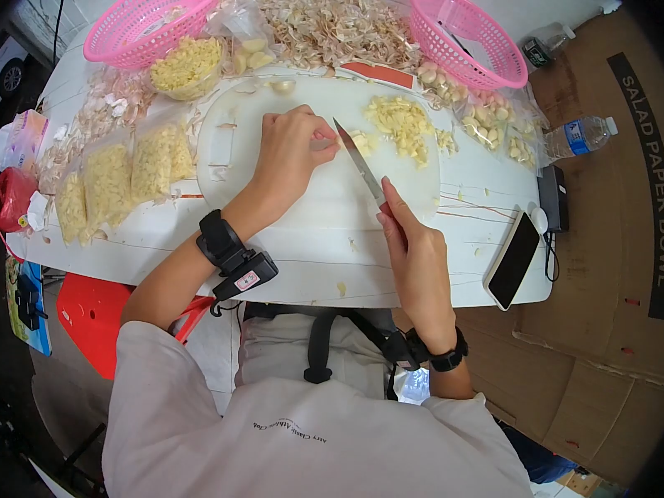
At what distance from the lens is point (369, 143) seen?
30.5 cm

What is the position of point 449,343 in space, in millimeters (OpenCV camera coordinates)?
(126, 100, 239)

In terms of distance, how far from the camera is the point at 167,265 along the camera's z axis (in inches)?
8.72

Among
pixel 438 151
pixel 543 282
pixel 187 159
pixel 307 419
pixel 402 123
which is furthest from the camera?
pixel 543 282

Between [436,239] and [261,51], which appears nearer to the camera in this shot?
[436,239]

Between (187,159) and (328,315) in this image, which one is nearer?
(187,159)

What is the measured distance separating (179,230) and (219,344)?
857 millimetres

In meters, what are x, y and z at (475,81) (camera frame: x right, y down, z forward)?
(0.240, -0.274, 0.302)

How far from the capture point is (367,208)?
0.310 meters

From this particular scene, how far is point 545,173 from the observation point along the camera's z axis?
357 millimetres

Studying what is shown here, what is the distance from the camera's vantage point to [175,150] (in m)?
0.246

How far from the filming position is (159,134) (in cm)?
22.4

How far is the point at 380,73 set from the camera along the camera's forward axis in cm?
30.3

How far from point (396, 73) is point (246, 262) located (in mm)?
338

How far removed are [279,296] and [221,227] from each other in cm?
11.7

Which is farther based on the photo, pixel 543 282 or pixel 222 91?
pixel 543 282

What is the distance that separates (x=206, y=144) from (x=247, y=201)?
12.1cm

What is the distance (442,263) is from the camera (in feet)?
0.750

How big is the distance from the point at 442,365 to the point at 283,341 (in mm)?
246

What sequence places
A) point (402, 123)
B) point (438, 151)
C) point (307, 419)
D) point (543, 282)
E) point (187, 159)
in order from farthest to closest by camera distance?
point (543, 282) → point (438, 151) → point (402, 123) → point (187, 159) → point (307, 419)

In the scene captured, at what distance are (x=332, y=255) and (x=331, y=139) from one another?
143mm

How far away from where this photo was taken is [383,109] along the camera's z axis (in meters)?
0.304

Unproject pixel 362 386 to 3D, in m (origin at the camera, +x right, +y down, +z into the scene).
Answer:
(0.047, 0.206, 0.340)
